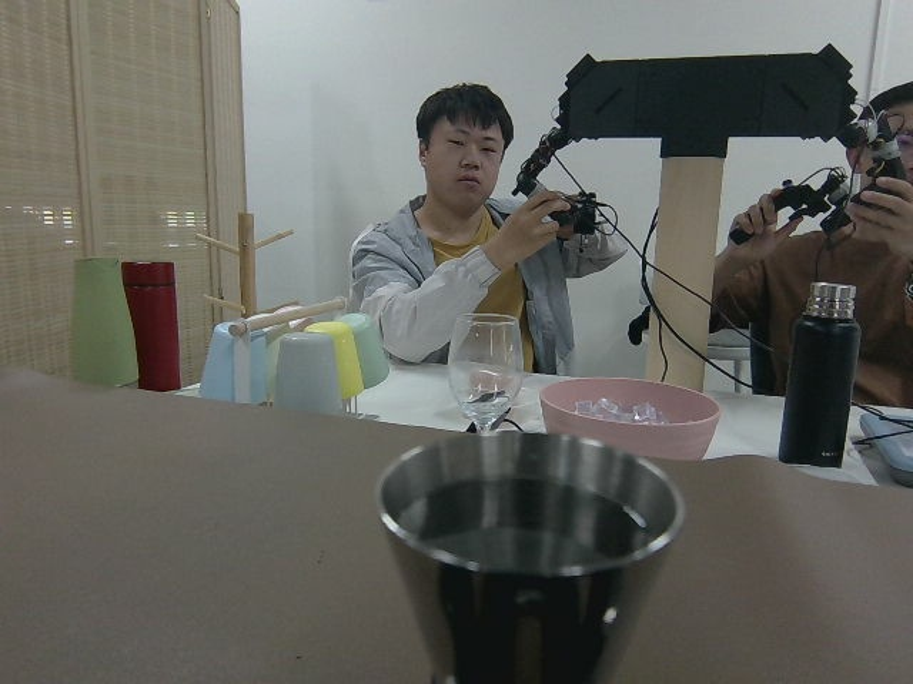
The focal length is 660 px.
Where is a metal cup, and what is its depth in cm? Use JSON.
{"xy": [528, 537], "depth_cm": 24.0}
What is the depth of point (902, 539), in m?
0.407
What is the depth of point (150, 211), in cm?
169.7
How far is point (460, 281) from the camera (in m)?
1.196
